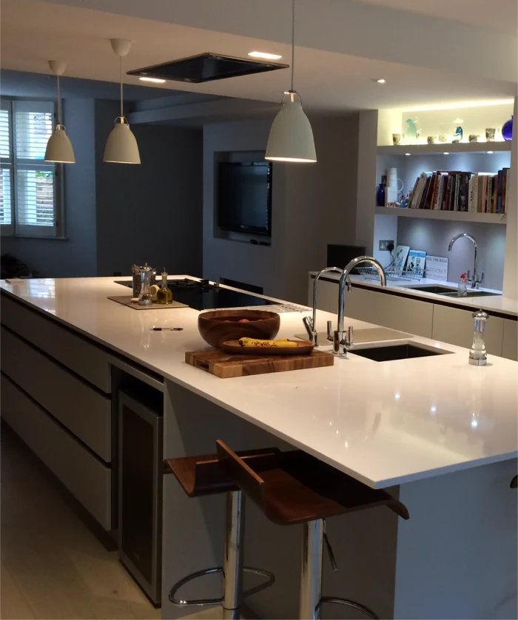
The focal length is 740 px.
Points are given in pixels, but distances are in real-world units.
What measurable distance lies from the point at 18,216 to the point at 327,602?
8529mm

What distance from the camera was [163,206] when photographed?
9.91 meters

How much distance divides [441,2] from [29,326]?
2.76 m

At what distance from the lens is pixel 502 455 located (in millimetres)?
1854

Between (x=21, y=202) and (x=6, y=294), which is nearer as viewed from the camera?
(x=6, y=294)

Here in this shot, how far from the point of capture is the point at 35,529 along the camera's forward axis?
11.1 ft

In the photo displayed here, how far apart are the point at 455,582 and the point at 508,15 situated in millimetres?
3119

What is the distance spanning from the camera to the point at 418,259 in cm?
624

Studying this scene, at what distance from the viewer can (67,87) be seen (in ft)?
26.8

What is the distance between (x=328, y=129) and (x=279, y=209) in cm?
90

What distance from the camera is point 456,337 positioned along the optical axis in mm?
4902

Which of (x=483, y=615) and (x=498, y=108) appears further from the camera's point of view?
(x=498, y=108)

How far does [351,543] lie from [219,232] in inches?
266

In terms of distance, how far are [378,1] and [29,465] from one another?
3106mm

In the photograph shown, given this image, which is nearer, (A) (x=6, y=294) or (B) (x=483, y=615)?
(B) (x=483, y=615)

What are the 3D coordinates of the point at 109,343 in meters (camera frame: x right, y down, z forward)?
(-0.61, 0.14, 3.00)

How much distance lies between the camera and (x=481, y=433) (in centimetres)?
202

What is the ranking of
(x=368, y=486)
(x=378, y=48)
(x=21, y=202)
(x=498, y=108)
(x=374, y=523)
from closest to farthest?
1. (x=368, y=486)
2. (x=374, y=523)
3. (x=378, y=48)
4. (x=498, y=108)
5. (x=21, y=202)

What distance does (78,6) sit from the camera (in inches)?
119

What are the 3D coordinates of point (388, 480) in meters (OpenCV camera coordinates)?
(0.29, 0.39, 1.67)

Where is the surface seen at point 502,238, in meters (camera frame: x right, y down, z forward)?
(1.83, -0.54, 5.55)

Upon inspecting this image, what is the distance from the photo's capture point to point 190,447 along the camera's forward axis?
268cm

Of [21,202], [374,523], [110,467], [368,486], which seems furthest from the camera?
[21,202]
